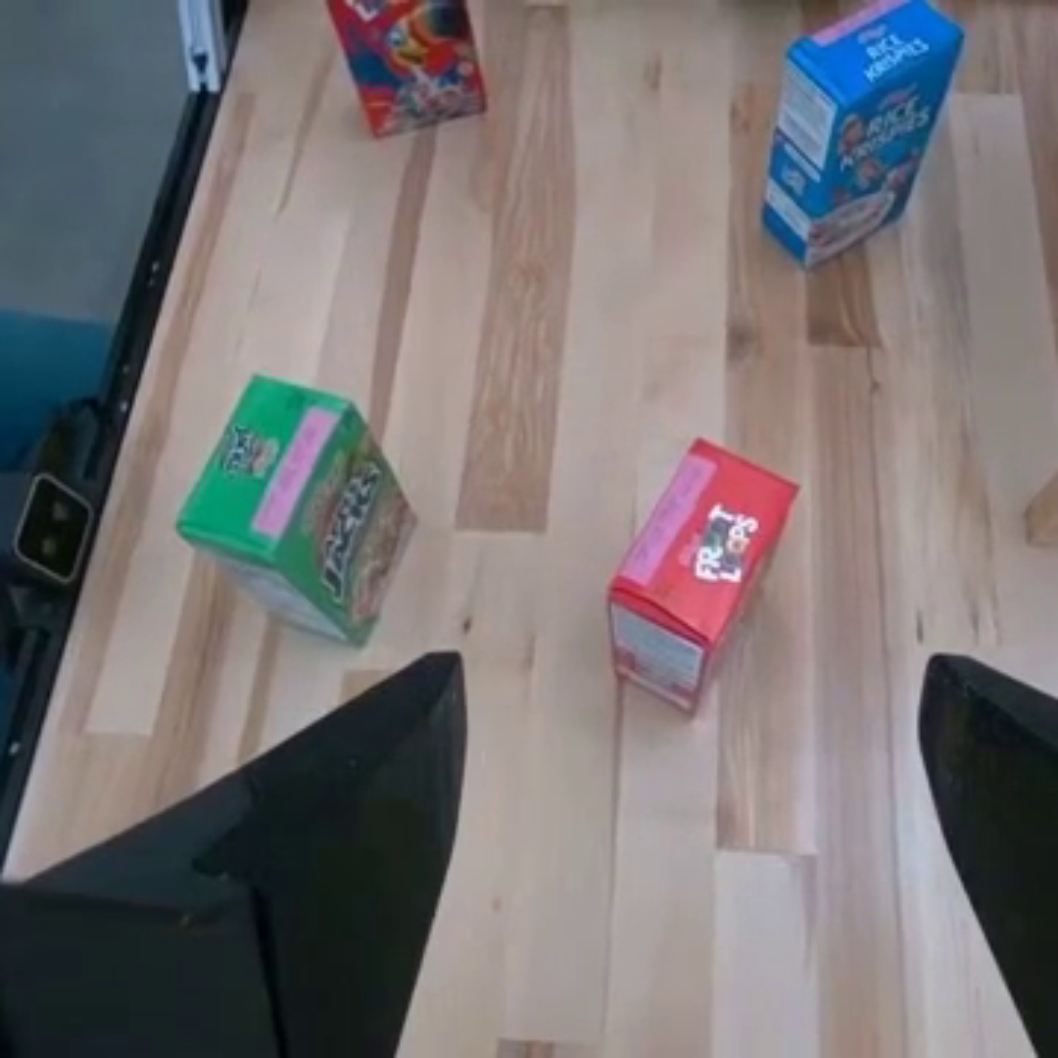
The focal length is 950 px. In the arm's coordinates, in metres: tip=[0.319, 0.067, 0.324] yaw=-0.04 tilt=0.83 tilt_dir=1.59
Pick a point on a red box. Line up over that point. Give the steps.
Red box: at (689, 574)
Where the gripper would land: (683, 924)
Offset right in the picture ≈ 0.005 m
Offset up in the picture ≈ 0.106 m
Picture right, in the arm's axes = (cos(yaw), sin(yaw)) = (cos(-0.04), sin(-0.04)) = (0.999, -0.040)
Picture up, in the arm's axes = (-sin(yaw), cos(yaw)) = (0.040, 0.999)
Move = offset right × picture right + offset up × picture up = 0.005 × (0.999, -0.040) + 0.106 × (0.040, 0.999) = (0.009, 0.106) m
Target = tip + move = (0.319, 0.067) + (0.009, 0.106) = (0.328, 0.173) m
Distance to move = √(0.009² + 0.106²) = 0.106 m
Lined up already (within 0.02 m)? 0.106 ≥ 0.02, so no
